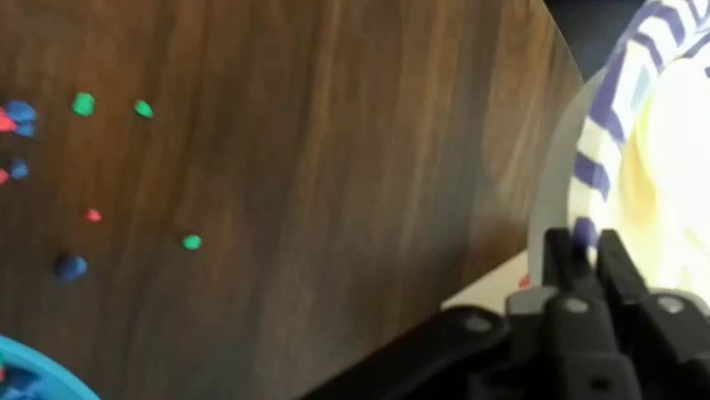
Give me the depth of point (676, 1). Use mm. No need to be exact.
167 mm
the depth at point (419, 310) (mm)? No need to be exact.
410 mm
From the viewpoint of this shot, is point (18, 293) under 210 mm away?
No
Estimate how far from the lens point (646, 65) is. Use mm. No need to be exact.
158 mm
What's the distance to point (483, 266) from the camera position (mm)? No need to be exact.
446 mm
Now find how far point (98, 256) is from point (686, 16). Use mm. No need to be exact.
231 mm
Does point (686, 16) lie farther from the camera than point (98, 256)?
No
